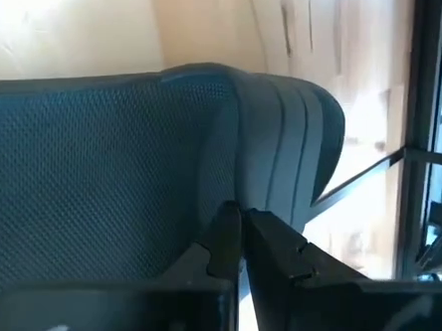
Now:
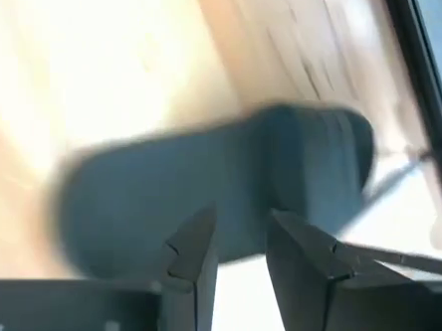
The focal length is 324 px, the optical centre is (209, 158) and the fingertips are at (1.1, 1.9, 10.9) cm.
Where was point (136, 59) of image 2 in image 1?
out of view
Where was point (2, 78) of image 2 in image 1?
out of view
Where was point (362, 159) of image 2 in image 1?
[326, 156]
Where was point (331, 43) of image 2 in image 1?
out of view
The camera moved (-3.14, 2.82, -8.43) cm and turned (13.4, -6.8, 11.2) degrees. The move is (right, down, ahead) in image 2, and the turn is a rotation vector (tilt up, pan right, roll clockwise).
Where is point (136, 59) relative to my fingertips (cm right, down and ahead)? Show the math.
Match in image 1: out of view, so can't triangulate
Depth ~ 20.5 cm
Right of the camera = (x - centre x) * depth / focal length = (136 - 209) * 20.5 / 324 = -4.6 cm
Down from the camera = (y - centre y) * depth / focal length = (59 - 158) * 20.5 / 324 = -6.3 cm
From the fingertips = (right, down, depth) - fingertips = (-4.6, -6.3, 20.5) - (1.1, 1.9, 10.9) = (-5.7, -8.2, 9.6) cm
Is that point where the fingertips would close? no
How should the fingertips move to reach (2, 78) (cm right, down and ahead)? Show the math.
Match in image 1: out of view, so can't triangulate
Depth ~ 16.8 cm
Right of the camera ~ -10.9 cm
Down from the camera ~ -4.2 cm
From the fingertips = (right, down, depth) - fingertips = (-10.9, -4.2, 16.8) - (1.1, 1.9, 10.9) = (-12.0, -6.1, 5.9) cm
Is that point where the fingertips would close? no
